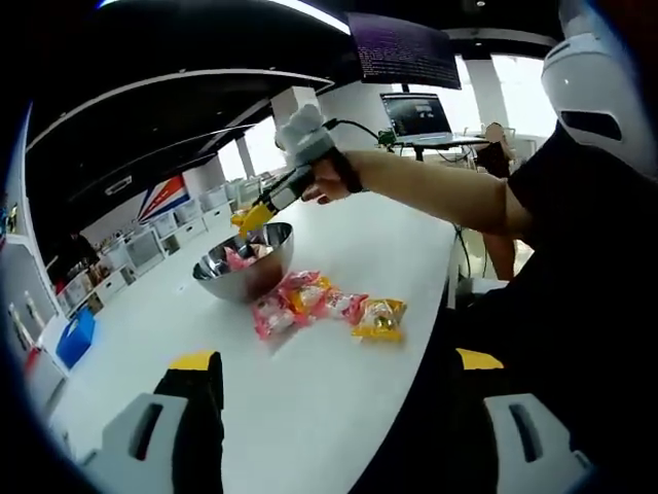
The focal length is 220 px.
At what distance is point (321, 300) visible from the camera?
0.299 meters

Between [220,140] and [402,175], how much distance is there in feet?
22.207

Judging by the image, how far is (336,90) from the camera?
408.5cm

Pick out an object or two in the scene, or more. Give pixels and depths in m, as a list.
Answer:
- white counter (340, 412): 0.158 m
- single yellow packet (379, 319): 0.230 m

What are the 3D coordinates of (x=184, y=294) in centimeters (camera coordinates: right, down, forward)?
(-39.0, 11.3, 44.8)

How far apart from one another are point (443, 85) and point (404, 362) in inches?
44.70

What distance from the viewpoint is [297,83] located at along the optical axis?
353.9cm

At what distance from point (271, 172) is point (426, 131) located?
509.3 cm

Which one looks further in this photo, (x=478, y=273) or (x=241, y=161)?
(x=241, y=161)

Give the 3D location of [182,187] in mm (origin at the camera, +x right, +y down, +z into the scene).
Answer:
(-5068, -2060, 5582)

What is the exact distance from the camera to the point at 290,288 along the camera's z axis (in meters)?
0.337

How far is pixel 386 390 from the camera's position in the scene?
6.62 inches

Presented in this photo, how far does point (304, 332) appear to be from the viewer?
265mm

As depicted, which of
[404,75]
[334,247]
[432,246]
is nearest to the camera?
[432,246]

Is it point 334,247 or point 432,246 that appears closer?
point 432,246

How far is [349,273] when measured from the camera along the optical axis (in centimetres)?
36.5

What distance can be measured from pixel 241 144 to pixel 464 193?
638.5 cm

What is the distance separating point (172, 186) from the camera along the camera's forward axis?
5.673m
